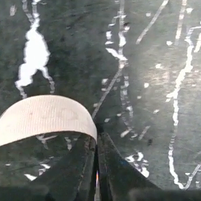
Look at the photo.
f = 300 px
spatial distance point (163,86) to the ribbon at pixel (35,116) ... 6.2 centimetres
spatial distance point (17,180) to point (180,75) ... 10.4 centimetres
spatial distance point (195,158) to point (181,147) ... 1.1 centimetres
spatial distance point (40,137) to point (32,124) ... 1.8 centimetres
